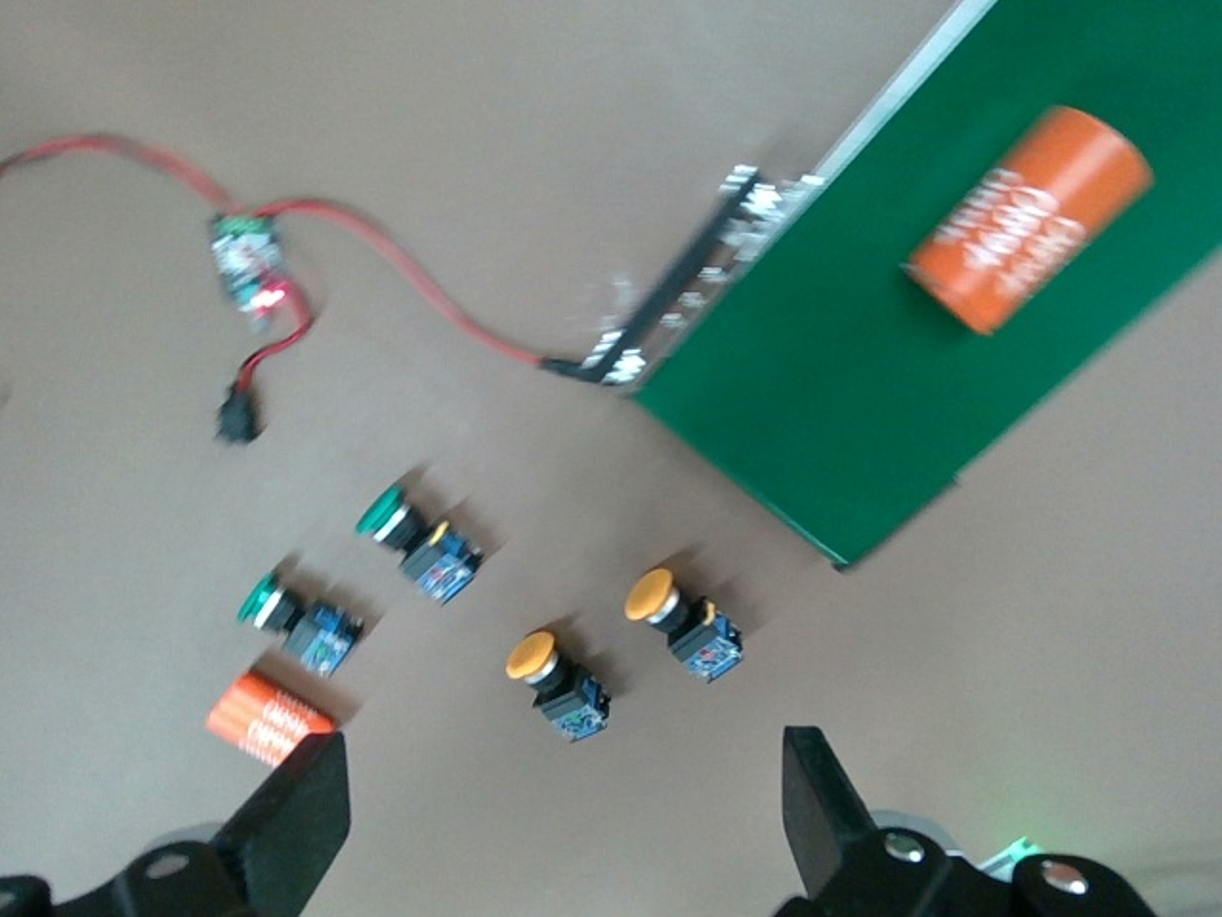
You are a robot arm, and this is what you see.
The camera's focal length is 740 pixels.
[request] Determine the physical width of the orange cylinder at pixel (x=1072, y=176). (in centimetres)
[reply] 4.9 cm.
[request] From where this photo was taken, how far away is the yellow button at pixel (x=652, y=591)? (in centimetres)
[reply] 47.2 cm.
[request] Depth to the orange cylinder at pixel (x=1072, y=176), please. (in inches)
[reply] 11.4 in.
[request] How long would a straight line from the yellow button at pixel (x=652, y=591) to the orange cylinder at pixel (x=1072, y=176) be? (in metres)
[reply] 0.309 m.
